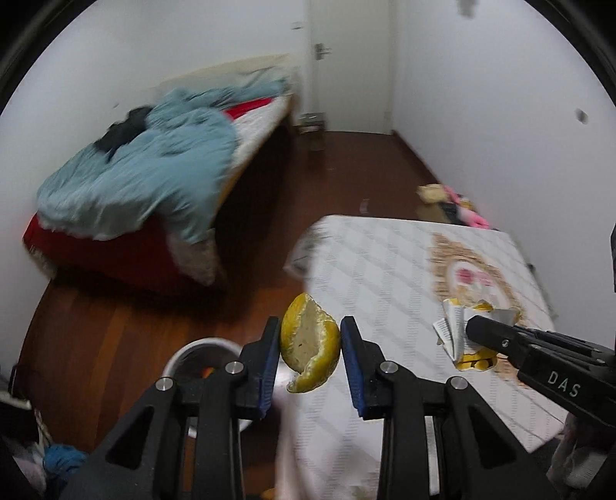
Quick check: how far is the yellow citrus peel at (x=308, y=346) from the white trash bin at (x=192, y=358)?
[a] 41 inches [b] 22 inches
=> b
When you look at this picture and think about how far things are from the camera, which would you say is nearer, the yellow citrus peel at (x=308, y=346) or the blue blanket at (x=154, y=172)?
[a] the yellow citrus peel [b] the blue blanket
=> a
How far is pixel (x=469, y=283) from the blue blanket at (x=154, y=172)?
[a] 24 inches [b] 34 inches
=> b
